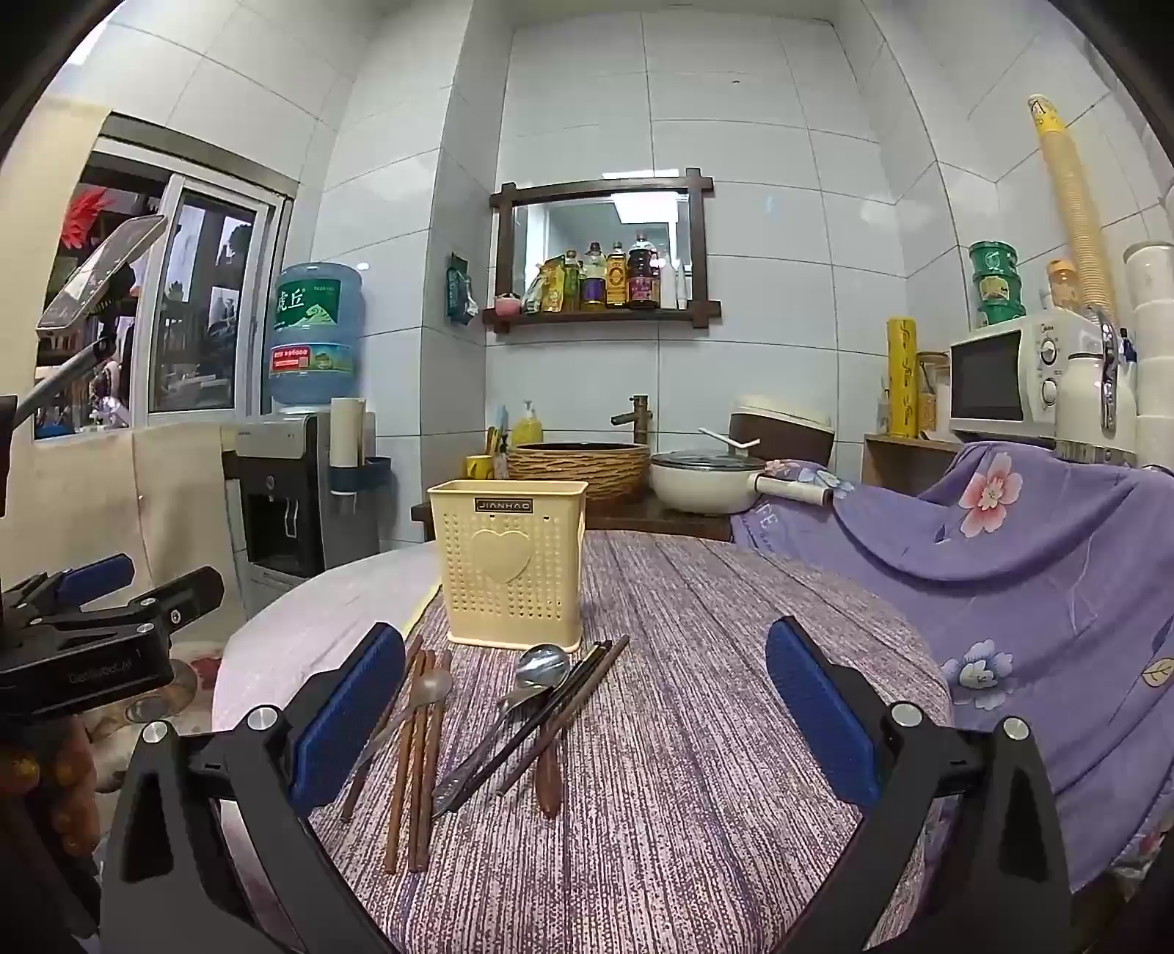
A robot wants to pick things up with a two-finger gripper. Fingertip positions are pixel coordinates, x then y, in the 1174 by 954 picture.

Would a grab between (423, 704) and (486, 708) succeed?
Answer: No

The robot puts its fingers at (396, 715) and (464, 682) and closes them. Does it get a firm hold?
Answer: Yes

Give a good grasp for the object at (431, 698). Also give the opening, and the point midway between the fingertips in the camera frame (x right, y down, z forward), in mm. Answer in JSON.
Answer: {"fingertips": [[395, 702], [468, 693]], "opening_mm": 59, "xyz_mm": [-120, 157, 310]}

